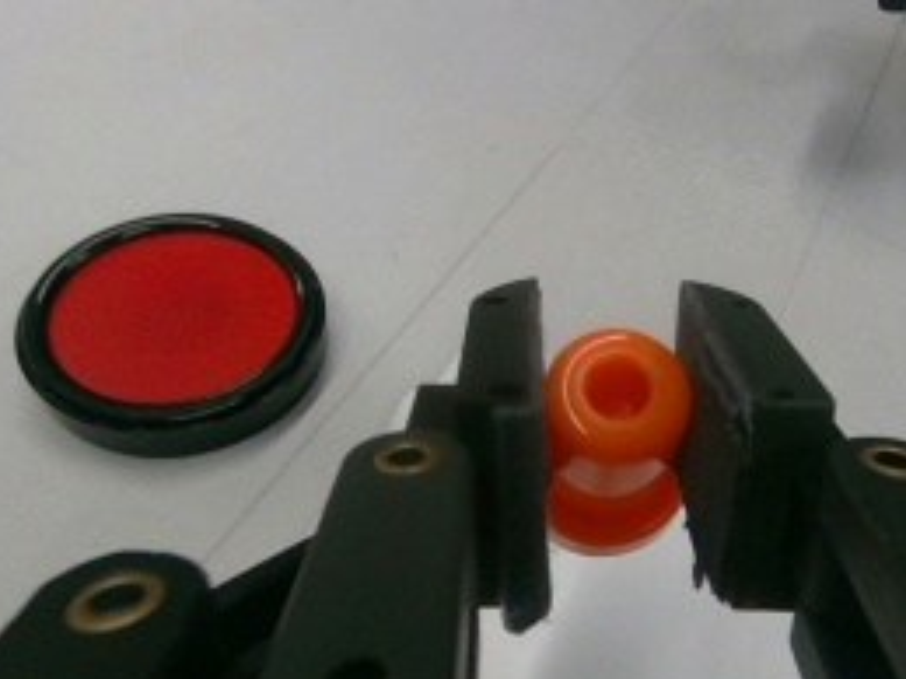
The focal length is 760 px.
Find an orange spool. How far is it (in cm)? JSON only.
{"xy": [613, 379], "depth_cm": 10.2}
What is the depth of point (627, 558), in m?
0.177
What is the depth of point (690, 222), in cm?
25.1
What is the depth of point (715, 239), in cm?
24.8
